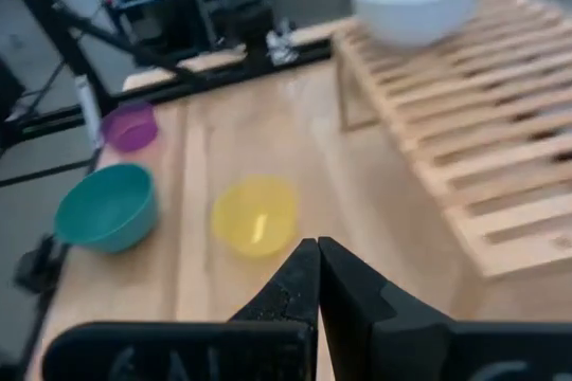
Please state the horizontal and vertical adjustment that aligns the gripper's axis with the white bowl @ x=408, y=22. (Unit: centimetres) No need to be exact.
Move 11 centimetres right and 9 centimetres up.

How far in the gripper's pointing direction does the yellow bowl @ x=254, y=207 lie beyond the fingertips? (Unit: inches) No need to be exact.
14 inches ahead.

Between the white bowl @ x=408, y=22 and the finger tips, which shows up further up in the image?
The white bowl @ x=408, y=22 is further up in the image.

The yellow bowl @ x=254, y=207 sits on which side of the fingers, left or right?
Confirmed: left.

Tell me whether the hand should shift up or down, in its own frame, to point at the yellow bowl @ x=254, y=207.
Move the gripper down.

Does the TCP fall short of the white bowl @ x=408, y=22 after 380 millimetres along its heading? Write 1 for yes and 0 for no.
0

